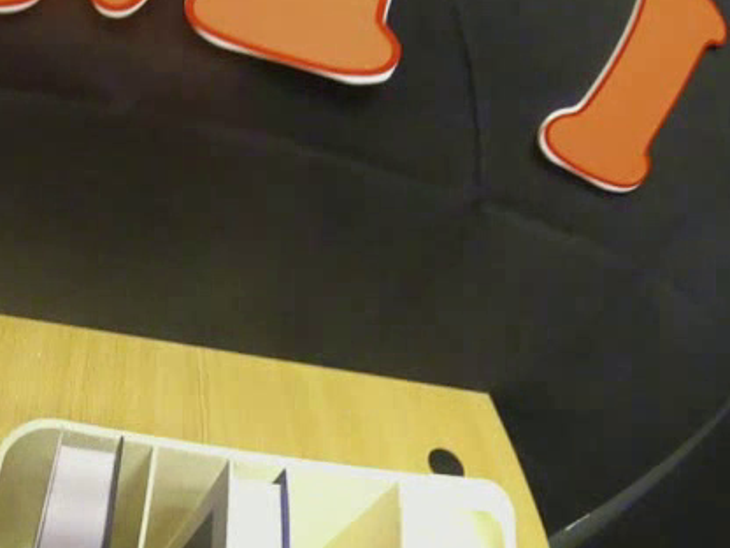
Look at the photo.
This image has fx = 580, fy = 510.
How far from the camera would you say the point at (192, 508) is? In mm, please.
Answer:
301 mm
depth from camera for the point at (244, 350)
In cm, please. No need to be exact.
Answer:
61 cm
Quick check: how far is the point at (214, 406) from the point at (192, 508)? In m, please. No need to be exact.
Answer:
0.24 m
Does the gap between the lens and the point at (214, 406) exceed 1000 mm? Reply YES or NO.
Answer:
NO
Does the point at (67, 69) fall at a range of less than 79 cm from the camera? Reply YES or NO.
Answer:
YES
